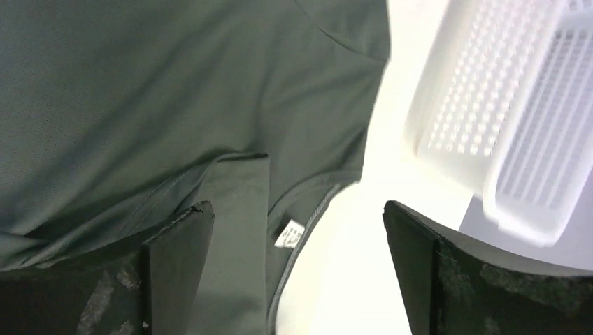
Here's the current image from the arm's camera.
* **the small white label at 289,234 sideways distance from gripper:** 8 millimetres to the left
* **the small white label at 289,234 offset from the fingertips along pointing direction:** 49 millimetres
